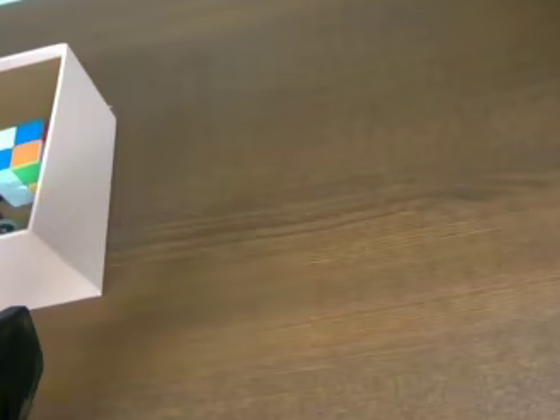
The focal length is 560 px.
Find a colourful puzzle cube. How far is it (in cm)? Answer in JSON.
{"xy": [16, 144], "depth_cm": 47.5}
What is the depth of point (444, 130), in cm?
47.7
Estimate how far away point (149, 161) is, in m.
0.508
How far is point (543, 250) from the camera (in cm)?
39.5
